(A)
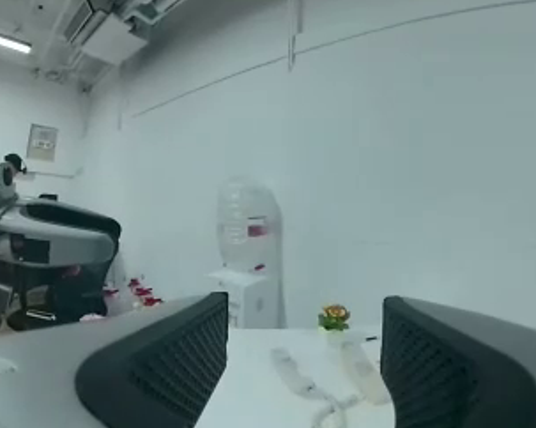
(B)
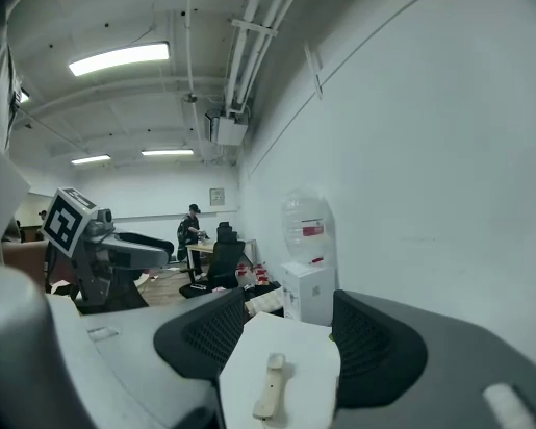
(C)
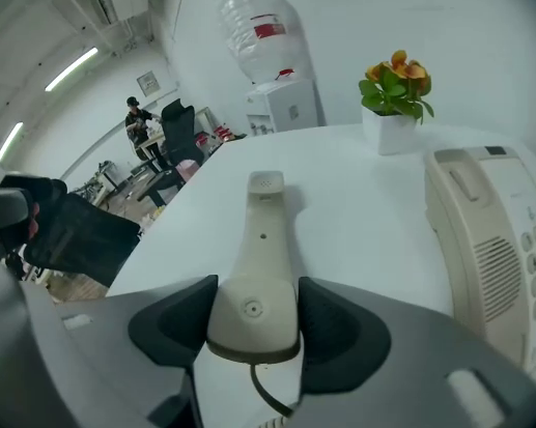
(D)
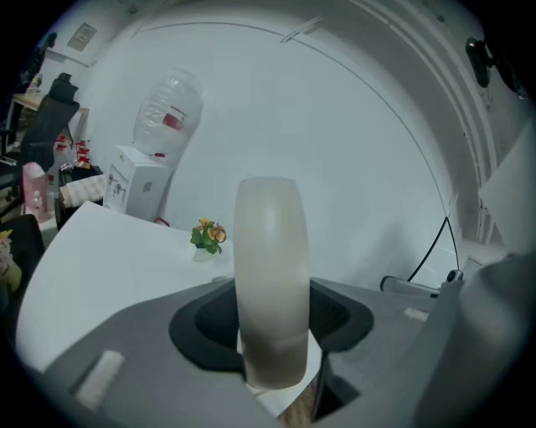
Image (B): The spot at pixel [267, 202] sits 2.330 meters from the camera.
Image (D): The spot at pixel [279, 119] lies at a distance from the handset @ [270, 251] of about 0.787 meters.
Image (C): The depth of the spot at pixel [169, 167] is 1.480 meters.
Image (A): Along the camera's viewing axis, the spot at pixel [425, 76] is 0.967 meters out.
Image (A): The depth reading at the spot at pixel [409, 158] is 1.044 meters.
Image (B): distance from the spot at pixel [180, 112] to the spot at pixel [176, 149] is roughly 0.885 meters
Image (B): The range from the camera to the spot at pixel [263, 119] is 2.300 meters.
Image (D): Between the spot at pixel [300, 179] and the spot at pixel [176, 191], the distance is 0.786 meters.
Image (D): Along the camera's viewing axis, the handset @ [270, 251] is 0.072 meters out.
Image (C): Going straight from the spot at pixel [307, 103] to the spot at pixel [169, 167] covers 1.520 meters.
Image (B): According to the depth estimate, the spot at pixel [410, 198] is 0.483 meters from the camera.
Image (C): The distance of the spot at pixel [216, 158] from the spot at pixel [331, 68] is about 0.627 meters.
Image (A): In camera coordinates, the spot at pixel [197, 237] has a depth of 2.000 meters.
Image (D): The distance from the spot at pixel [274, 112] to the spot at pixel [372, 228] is 1.002 meters.
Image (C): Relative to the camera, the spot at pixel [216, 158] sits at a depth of 0.389 meters.
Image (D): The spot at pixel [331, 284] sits 0.072 meters from the camera.
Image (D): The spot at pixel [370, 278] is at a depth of 0.861 meters.
